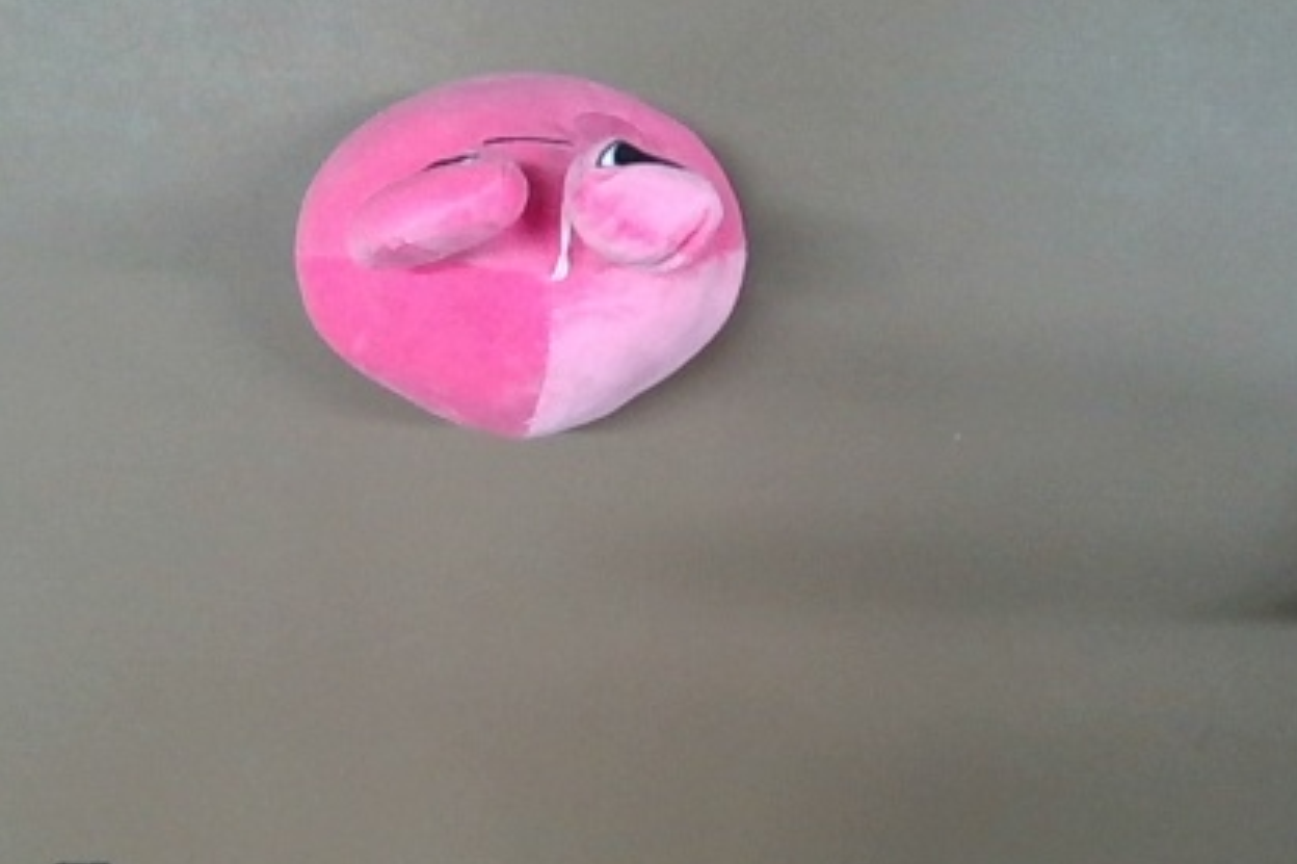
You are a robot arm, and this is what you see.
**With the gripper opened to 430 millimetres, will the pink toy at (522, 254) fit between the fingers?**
Yes.

